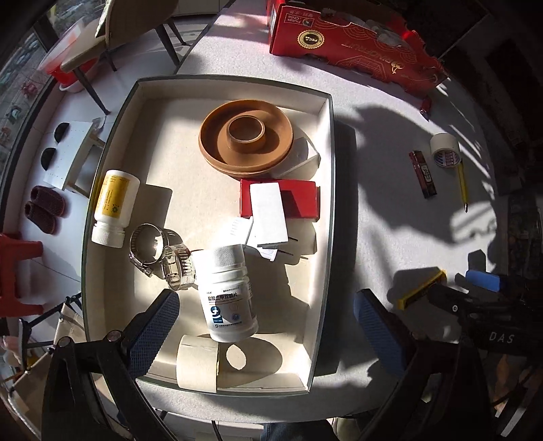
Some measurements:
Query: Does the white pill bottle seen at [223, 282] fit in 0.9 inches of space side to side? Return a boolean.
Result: False
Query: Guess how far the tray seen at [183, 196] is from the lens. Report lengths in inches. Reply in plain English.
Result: The depth is 6.8 inches.
